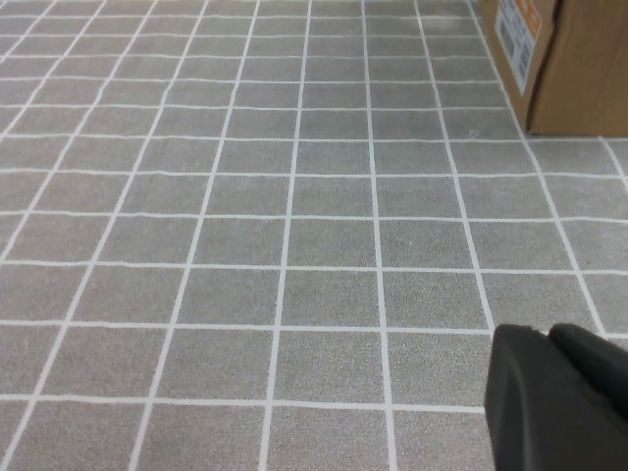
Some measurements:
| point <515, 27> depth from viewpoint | 15.9 in |
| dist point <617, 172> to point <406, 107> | 5.5 in |
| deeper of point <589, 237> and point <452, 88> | Point <452, 88> |
